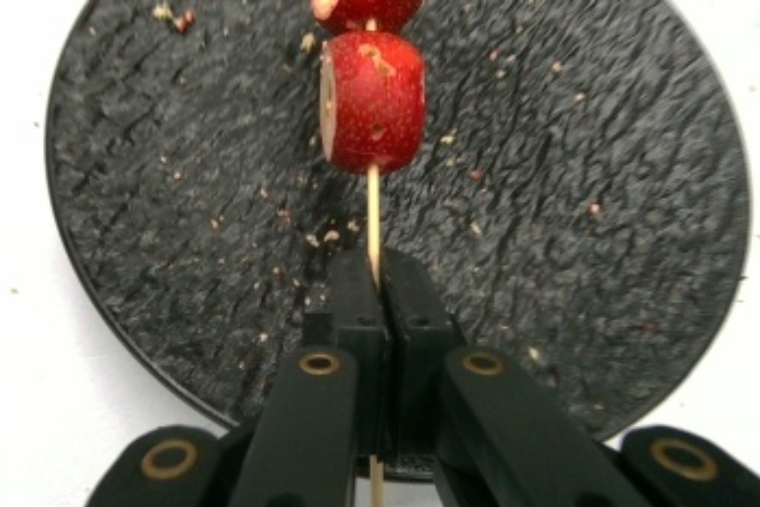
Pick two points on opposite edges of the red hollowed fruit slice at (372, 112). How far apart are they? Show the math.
Actual size ~ 2.6 cm
Edge pixels: (372, 33), (372, 164)
Apparent size = 164 - 33 = 131 px
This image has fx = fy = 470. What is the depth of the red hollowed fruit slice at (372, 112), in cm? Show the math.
Distance = focal length * actual size / apparent size = 470 * 2.6 / 131 = 9.3 cm
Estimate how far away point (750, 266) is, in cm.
15.8
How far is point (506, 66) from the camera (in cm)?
16.5
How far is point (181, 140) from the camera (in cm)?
14.2
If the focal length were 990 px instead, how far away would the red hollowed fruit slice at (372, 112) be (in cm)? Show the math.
Distance = focal length * actual size / apparent size = 990 * 2.6 / 131 = 19.6 cm
